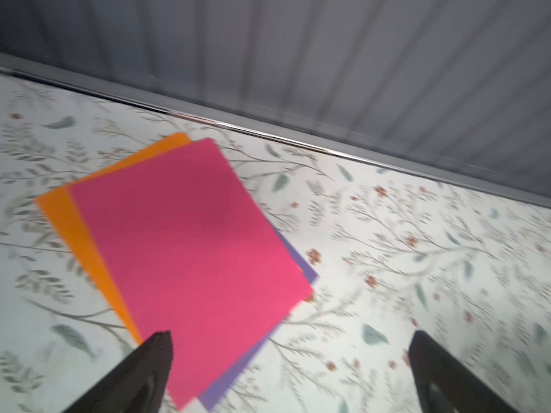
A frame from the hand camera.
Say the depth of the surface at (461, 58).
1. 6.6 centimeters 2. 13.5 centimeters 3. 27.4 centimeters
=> 3. 27.4 centimeters
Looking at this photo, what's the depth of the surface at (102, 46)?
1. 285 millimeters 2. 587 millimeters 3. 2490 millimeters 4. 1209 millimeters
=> 1. 285 millimeters
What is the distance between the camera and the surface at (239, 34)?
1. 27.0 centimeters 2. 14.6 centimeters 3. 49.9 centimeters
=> 1. 27.0 centimeters
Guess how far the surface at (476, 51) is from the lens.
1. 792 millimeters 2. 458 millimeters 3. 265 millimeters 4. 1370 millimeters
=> 3. 265 millimeters
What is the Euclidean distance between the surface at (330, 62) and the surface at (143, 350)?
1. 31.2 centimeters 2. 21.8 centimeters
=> 1. 31.2 centimeters
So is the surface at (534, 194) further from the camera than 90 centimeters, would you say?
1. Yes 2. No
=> 2. No
